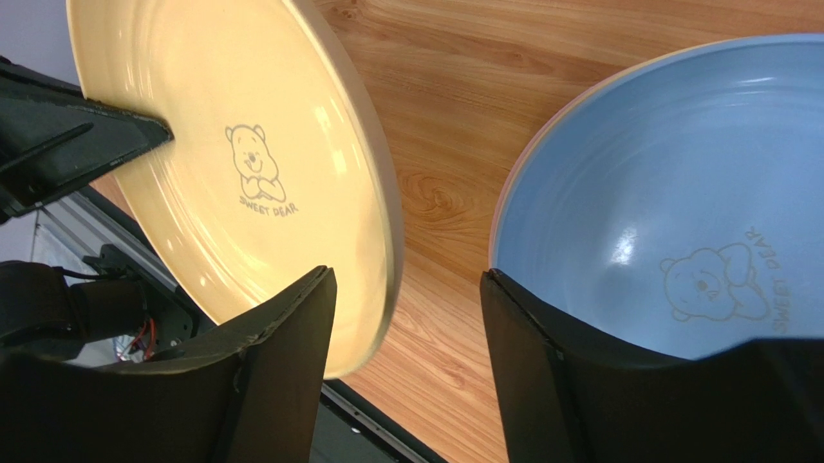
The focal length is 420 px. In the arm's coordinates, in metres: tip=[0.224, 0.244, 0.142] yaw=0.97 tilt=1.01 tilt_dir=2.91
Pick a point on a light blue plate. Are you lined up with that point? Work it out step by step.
Light blue plate: at (659, 224)
Spot straight below the gripper: (405, 277)
Offset right in the image ~ 0.081 m
Offset up in the image ~ 0.022 m
Image right, in the arm's axes = (cos(yaw), sin(yaw)) = (cos(0.97), sin(0.97)) = (0.565, 0.825)
Image up, in the arm's axes = (-sin(yaw), cos(yaw)) = (-0.825, 0.565)
Move = offset right * image right + offset up * image up = 0.081 * (0.565, 0.825) + 0.022 * (-0.825, 0.565) = (0.028, 0.079) m
New position = tip + move = (0.224, 0.244) + (0.028, 0.079) = (0.252, 0.323) m
Length of the move = sqrt(0.028**2 + 0.079**2) = 0.084 m
Lined up (within 0.02 m)? 0.084 >= 0.02, so no
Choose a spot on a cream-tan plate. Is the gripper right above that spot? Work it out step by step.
Cream-tan plate: at (264, 198)
Spot straight below the gripper: (405, 277)
Offset right in the image ~ -0.079 m
Offset up in the image ~ 0.034 m
Image right, in the arm's axes = (cos(yaw), sin(yaw)) = (cos(0.97), sin(0.97)) = (0.565, 0.825)
Image up, in the arm's axes = (-sin(yaw), cos(yaw)) = (-0.825, 0.565)
Move = offset right * image right + offset up * image up = -0.079 * (0.565, 0.825) + 0.034 * (-0.825, 0.565) = (-0.073, -0.046) m
New position = tip + move = (0.224, 0.244) + (-0.073, -0.046) = (0.151, 0.198) m
Length of the move = sqrt((-0.073)**2 + (-0.046)**2) = 0.086 m
Lined up (within 0.02 m)? 0.086 >= 0.02, so no
